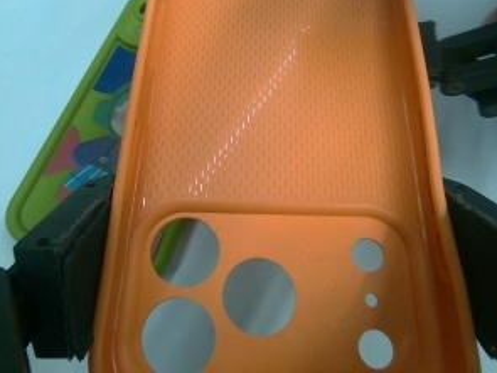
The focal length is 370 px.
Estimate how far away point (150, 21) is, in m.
0.097
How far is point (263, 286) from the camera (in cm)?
16.7
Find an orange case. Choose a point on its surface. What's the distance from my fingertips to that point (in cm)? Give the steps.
Where the fingertips would meet: at (267, 195), depth: about 11.4 cm
Orange case: at (283, 137), depth: about 8.9 cm
Forward = object depth - fingertip depth = 8.9 - 11.4 = -2.5 cm
Right of the fingertips: about 0.2 cm
Down from the fingertips: about -1.5 cm
Distance = sqrt(forward^2 + right^2 + down^2) = sqrt((-2.5)^2 + 0.2^2 + (-1.5)^2) = 2.9 cm
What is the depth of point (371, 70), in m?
0.096
